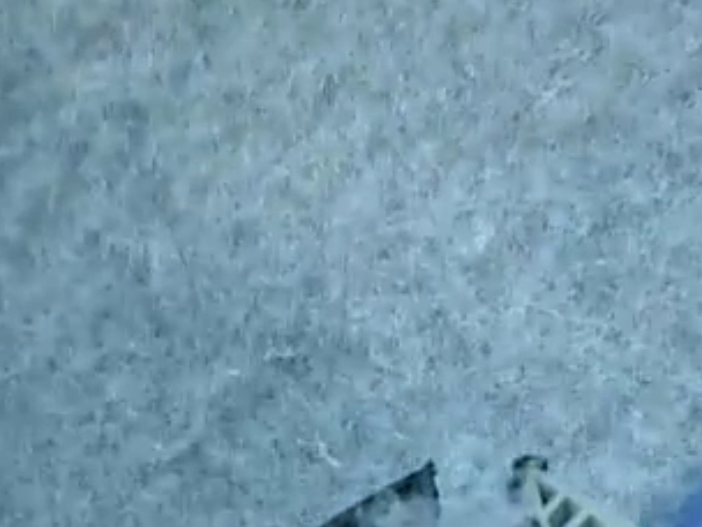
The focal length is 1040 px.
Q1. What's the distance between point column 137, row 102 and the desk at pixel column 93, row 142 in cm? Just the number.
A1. 1.1

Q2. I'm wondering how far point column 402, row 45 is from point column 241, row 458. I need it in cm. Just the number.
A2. 7.9

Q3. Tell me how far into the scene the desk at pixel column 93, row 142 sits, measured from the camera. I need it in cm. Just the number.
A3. 19.4

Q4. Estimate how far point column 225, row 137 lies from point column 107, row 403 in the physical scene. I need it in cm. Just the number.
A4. 5.5

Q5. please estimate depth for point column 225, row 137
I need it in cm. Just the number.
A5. 18.4

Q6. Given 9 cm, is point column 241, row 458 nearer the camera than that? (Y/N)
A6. N

